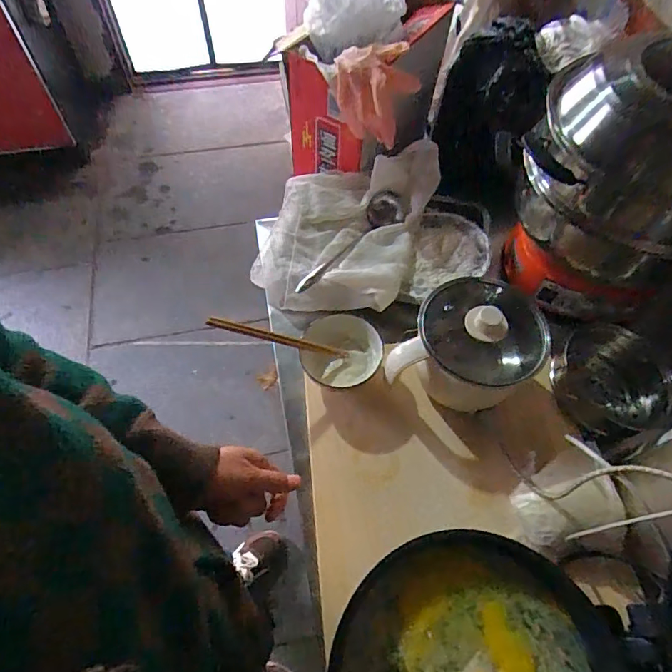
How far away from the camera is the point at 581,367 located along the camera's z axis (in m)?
0.724

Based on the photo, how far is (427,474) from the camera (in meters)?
0.634

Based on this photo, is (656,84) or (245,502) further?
(656,84)

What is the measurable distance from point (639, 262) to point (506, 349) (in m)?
0.231

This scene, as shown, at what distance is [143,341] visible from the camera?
5.233 ft

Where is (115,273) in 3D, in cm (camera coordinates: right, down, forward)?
(-81.4, -23.0, 169.4)

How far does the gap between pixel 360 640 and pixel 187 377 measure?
46.94 inches

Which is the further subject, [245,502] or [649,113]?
[649,113]

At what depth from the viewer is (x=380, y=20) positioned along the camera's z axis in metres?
0.775

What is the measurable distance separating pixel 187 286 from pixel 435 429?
4.041 feet

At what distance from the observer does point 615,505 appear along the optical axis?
56.6 centimetres

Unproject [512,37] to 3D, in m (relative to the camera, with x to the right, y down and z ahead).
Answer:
(0.340, -0.575, 0.885)

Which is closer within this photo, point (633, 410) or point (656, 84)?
point (656, 84)

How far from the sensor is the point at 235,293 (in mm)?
1633

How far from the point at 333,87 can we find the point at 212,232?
1.109 meters

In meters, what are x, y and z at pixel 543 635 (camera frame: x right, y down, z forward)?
(0.224, 0.325, 0.497)

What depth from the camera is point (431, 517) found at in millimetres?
610

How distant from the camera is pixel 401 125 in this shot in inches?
30.90

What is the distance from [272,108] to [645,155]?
1.885 metres

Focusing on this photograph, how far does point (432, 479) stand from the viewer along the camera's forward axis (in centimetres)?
63.2

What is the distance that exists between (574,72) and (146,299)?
4.766 ft

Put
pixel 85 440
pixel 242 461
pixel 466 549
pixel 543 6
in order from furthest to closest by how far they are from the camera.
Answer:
pixel 543 6 → pixel 466 549 → pixel 242 461 → pixel 85 440

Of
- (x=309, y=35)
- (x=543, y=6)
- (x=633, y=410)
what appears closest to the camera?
(x=633, y=410)
